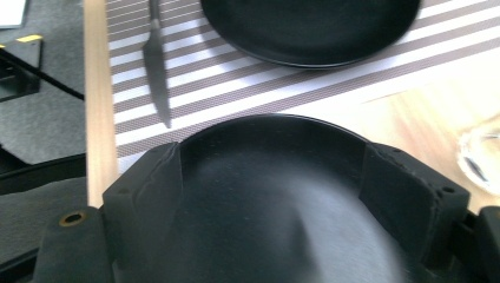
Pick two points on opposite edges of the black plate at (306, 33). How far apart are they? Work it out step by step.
Real size ~ 15.6 cm
Edges: (219, 34), (403, 34)
Apparent size = 403 - 219 = 184 px
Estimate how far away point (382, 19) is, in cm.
24.0
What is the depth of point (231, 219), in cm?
17.3
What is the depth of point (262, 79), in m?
0.237
